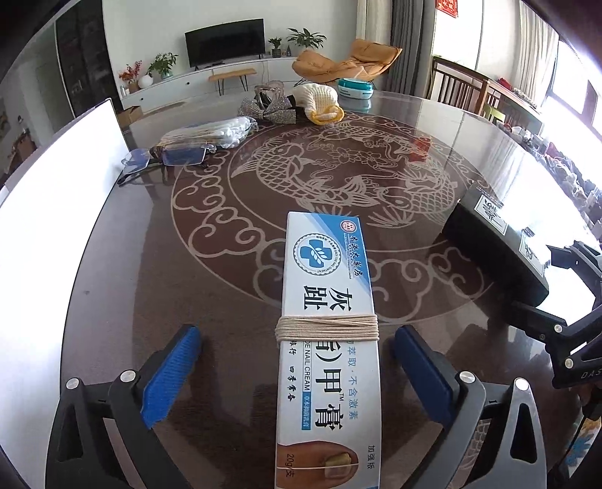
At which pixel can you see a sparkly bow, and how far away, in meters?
[267, 110], 0.255 meters

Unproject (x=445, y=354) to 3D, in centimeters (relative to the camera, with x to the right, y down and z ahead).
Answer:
(8.5, 5.3, 10.4)

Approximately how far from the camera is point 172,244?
15.2 centimetres

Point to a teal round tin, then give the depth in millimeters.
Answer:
[354, 89], 344 millimeters

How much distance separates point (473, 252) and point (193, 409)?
208 millimetres

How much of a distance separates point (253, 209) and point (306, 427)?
0.479ft

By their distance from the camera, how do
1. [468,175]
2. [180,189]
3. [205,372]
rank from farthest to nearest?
[468,175] → [180,189] → [205,372]

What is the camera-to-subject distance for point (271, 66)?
185.7 cm

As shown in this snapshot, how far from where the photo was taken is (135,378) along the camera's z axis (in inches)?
2.52

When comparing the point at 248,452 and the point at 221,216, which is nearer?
the point at 248,452

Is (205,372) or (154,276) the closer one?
(205,372)

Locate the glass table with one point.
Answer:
(149, 281)

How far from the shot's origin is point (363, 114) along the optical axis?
0.303 meters

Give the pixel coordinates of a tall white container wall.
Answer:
[56, 225]

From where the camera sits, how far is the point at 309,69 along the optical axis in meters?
1.342

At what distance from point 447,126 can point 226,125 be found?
1.307ft

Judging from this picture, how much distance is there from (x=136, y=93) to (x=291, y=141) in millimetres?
2980

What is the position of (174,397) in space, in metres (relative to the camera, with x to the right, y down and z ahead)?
(-0.052, 0.059, 0.078)

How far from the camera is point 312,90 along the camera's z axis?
251 mm

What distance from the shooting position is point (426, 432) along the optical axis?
0.261 ft

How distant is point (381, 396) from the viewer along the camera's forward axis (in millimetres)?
95
